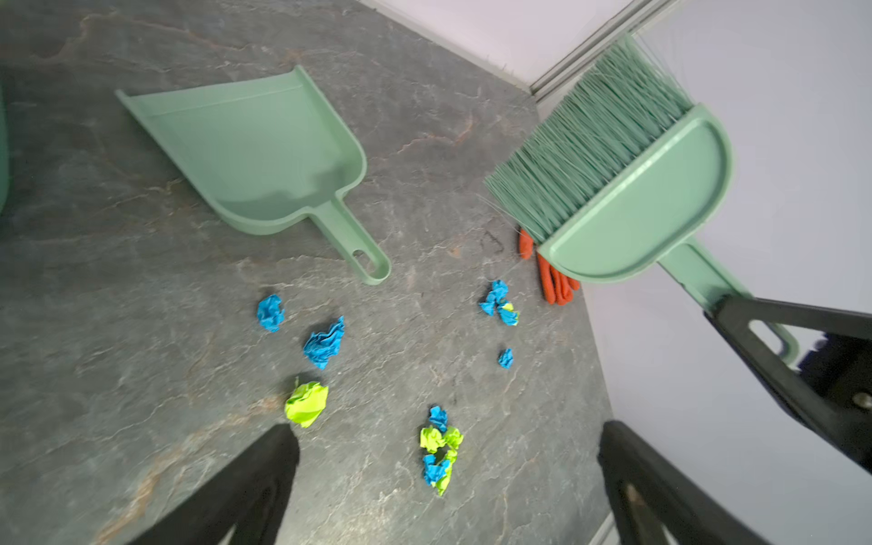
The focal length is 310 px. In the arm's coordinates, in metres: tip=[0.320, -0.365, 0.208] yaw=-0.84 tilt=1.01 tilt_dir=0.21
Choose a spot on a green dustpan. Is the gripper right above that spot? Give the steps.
Green dustpan: at (264, 156)
Going straight down, the gripper lands at: (282, 415)
Error right in the picture ≈ -0.047 m
Error up in the picture ≈ 0.195 m
Picture right, in the arm's axes = (cos(yaw), sin(yaw)) = (cos(-0.84), sin(-0.84)) = (0.667, -0.745)
Picture up, in the arm's axes = (-sin(yaw), cos(yaw)) = (0.745, 0.667)
Move = error right * picture right + error up * picture up = -0.047 * (0.667, -0.745) + 0.195 * (0.745, 0.667) = (0.114, 0.165) m
New position = tip + move = (0.320, -0.365) + (0.114, 0.165) = (0.434, -0.200) m
Length of the move = sqrt(0.114^2 + 0.165^2) = 0.201 m
Lined up (within 0.02 m)? 0.201 >= 0.02, so no
